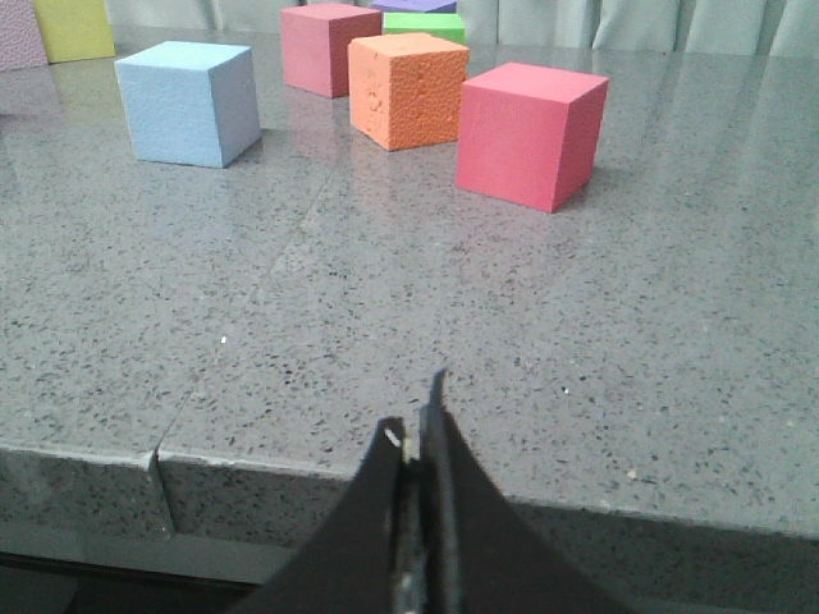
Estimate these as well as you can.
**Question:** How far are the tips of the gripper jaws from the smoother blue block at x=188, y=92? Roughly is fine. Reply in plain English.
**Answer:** Roughly 32 centimeters.

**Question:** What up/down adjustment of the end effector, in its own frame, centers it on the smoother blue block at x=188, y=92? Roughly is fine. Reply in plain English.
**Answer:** Go 5 centimeters up.

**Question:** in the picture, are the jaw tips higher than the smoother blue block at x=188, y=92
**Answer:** No.

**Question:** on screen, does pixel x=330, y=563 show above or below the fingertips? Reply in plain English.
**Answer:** Pixel x=330, y=563 appears below the fingertips in the image.

